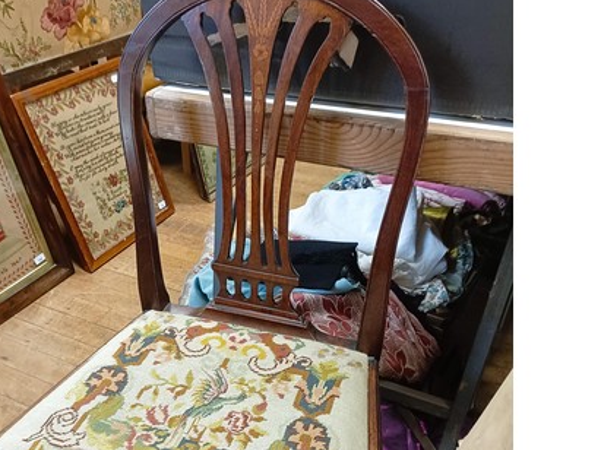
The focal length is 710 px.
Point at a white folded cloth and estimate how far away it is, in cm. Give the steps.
Pixel: (366, 230)
Endpoints: (304, 203), (445, 259)
Size in pixels = √((445 − 304)² + (259 − 203)²) = 152 px
Physical size ≈ 28.7 cm
Distance = focal length × physical size ÷ size in pixels = 710 × 28.7 ÷ 152 = 134.1 cm
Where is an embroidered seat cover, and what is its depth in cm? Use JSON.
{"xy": [212, 446], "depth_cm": 89.3}
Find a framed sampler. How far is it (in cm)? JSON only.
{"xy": [0, 197], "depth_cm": 167.0}
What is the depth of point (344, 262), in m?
1.27
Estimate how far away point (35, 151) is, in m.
1.70
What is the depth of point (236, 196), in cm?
104.6
